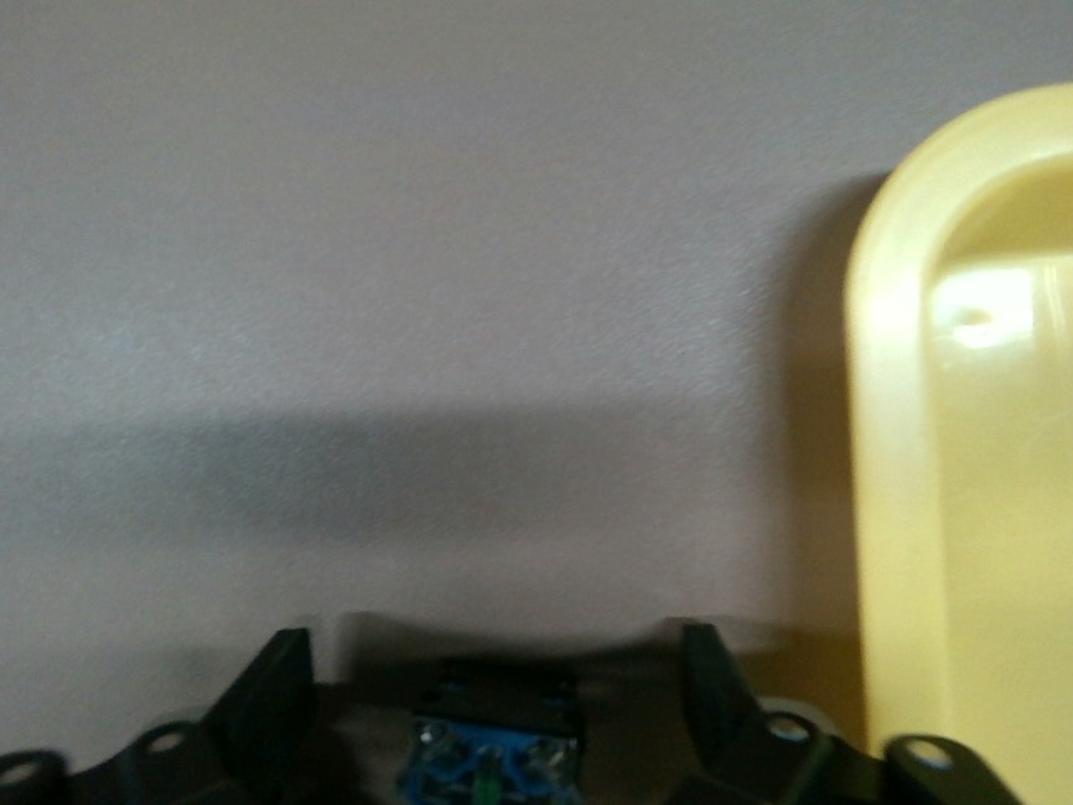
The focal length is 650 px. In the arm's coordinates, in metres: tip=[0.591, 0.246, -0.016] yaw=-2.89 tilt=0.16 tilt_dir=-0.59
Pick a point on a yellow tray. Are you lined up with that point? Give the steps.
Yellow tray: pixel (959, 297)
Spot straight below the gripper: (497, 641)
Offset right in the picture ≈ 0.106 m
Offset up in the picture ≈ 0.082 m
Picture right, in the arm's axes = (cos(yaw), sin(yaw)) = (cos(-2.89), sin(-2.89)) = (-0.969, -0.249)
Picture up, in the arm's axes = (-sin(yaw), cos(yaw)) = (0.249, -0.969)
Move = offset right · picture right + offset up · picture up = 0.106 · (-0.969, -0.249) + 0.082 · (0.249, -0.969) = (-0.082, -0.106) m
Target = tip + move = (0.591, 0.246) + (-0.082, -0.106) = (0.509, 0.140) m
Length of the move = √((-0.082)² + (-0.106)²) = 0.134 m
Lined up (within 0.02 m)? 0.134 ≥ 0.02, so no
